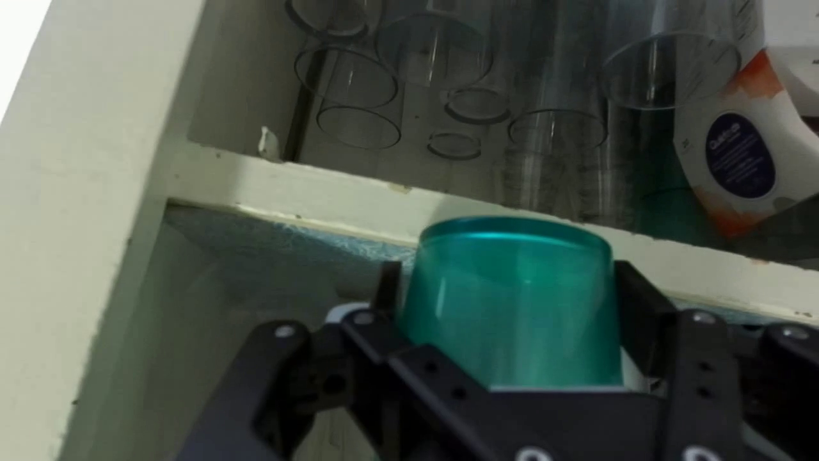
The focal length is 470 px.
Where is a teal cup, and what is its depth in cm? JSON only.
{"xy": [511, 307], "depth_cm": 13.0}
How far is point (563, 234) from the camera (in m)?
0.14
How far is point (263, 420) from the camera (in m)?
0.09
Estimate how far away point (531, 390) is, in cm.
9.7
